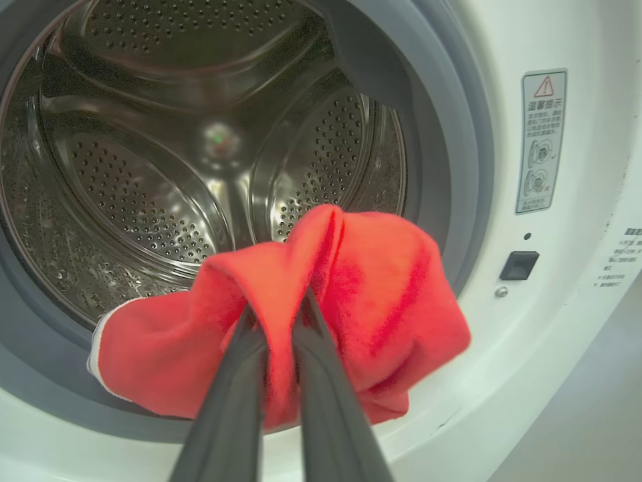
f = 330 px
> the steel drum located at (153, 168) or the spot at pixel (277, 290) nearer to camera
the spot at pixel (277, 290)
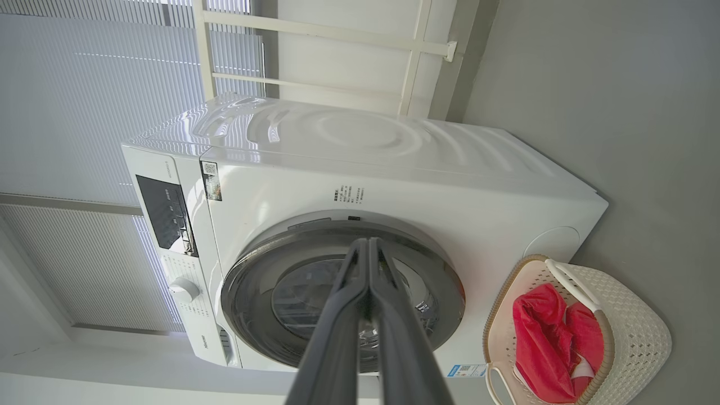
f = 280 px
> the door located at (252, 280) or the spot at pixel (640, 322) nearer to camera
the spot at pixel (640, 322)
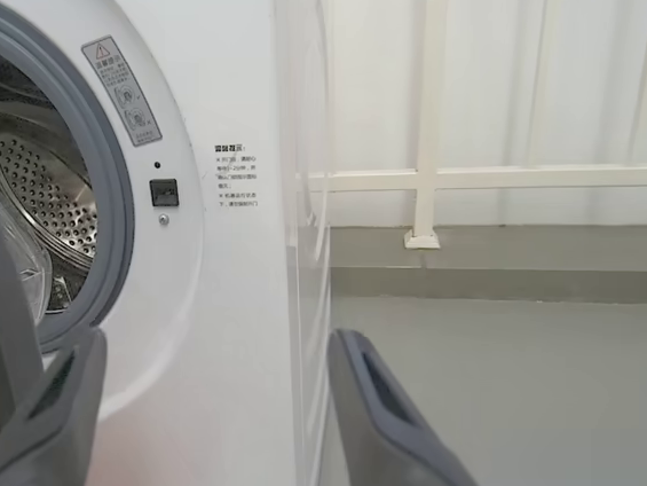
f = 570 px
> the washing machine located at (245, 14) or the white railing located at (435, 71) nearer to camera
the washing machine
